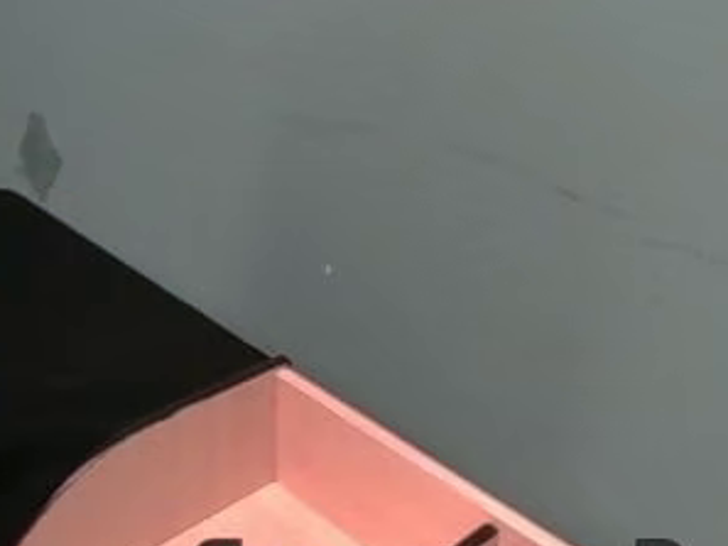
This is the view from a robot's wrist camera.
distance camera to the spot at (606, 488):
470 mm
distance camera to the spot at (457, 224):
485 mm
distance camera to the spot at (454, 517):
316 mm
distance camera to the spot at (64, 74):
716 mm
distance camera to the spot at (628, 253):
418 mm
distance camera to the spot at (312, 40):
518 mm
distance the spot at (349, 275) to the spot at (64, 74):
303 mm
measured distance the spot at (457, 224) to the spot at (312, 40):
129 mm
